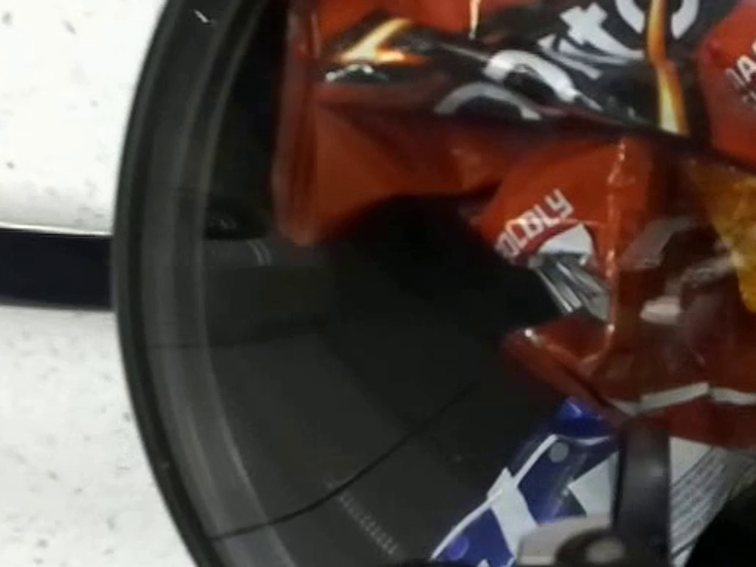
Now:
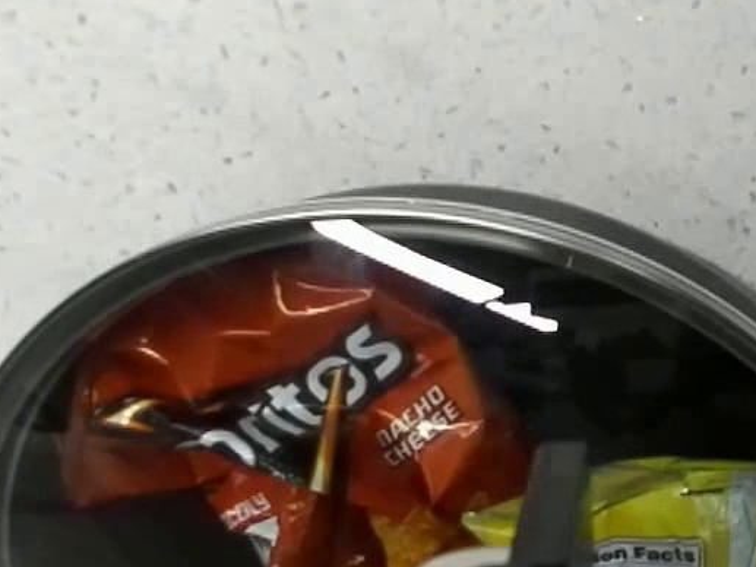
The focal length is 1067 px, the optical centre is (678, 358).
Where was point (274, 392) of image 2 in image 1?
[571, 18]
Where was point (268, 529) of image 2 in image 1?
[574, 241]
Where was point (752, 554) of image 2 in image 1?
out of view
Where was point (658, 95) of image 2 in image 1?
out of view
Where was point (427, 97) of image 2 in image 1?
out of view
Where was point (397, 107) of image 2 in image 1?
out of view
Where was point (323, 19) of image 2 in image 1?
out of view
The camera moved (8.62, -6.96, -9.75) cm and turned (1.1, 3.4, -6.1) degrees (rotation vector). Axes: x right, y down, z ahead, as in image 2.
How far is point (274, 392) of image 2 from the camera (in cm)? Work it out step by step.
In image 1: (571, 18)
Lens distortion: small
With the camera's turn undone = (571, 18) rotated by (-1.1, -3.4, 6.1) degrees = (543, 25)
Parallax in y = 25 - 392 = -367 px
Pixels from centre = 25 - 358 = -333 px
Depth = (focal length * move down - pixels from centre * move ahead) / parallax = (1067 * (-6.96) - (-333) * (-9.75)) / (-367) = (-7426.32 - 3246.75) / (-367) = -10673.07 / (-367) = 29.1 cm
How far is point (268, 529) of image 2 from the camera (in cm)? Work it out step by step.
In image 1: (574, 241)
Lens distortion: small
With the camera's turn undone = (574, 241) rotated by (-1.1, -3.4, 6.1) degrees = (522, 247)
Parallax in y = 247 - 529 = -282 px
Pixels from centre = 247 - 358 = -111 px
Depth = (focal length * move down - pixels from centre * move ahead) / parallax = (1067 * (-6.96) - (-111) * (-9.75)) / (-282) = (-7426.32 - 1082.25) / (-282) = -8508.57 / (-282) = 30.2 cm
